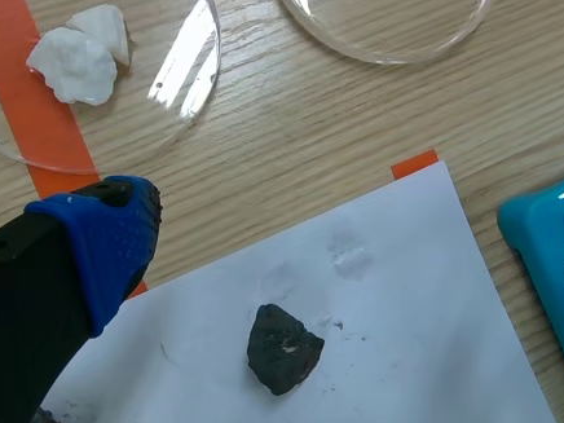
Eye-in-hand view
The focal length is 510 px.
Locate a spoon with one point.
Not in the image
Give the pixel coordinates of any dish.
[168, 70]
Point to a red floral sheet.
Not found
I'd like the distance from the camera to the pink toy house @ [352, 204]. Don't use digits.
Can't see any pink toy house
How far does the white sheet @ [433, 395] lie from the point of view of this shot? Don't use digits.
Eighteen centimetres
